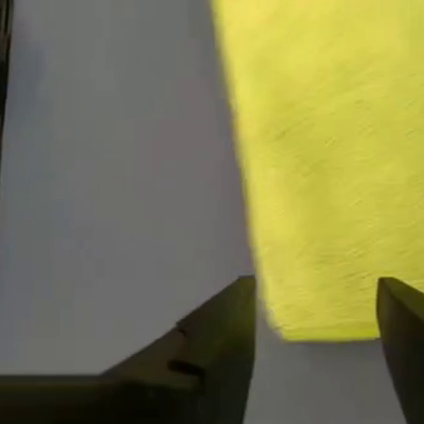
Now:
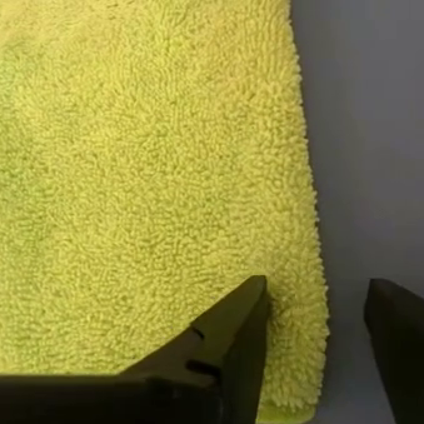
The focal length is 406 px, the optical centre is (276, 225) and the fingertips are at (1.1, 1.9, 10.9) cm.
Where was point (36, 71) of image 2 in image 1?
[301, 35]
